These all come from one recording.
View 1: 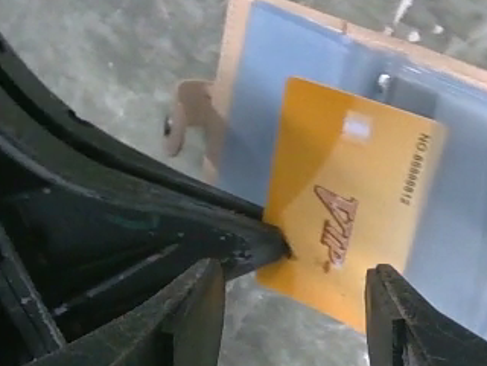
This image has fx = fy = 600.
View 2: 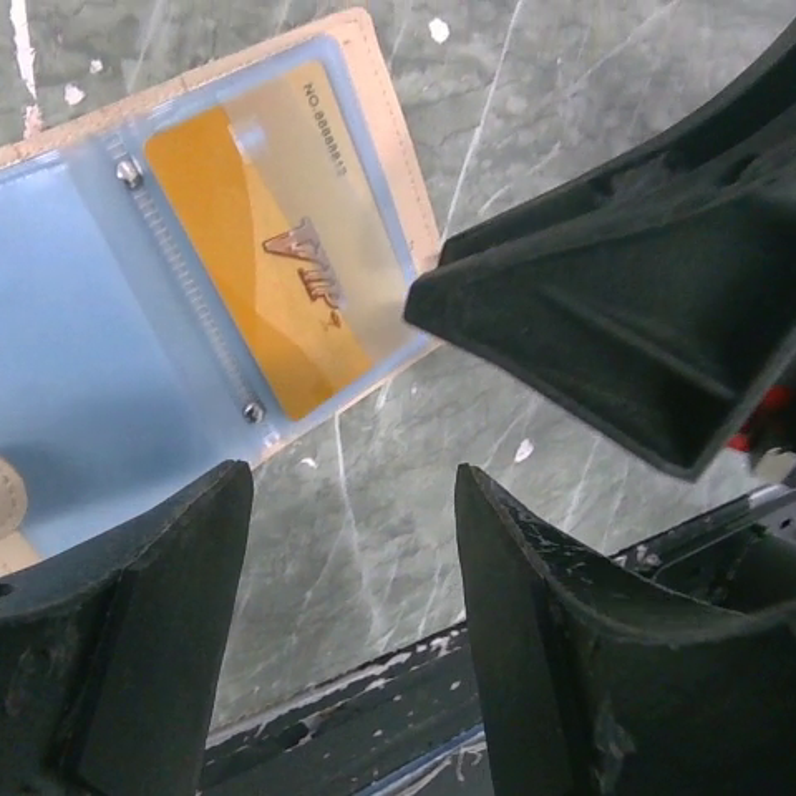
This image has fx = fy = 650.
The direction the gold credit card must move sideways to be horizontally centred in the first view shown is left.
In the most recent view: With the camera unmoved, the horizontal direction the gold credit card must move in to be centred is right.
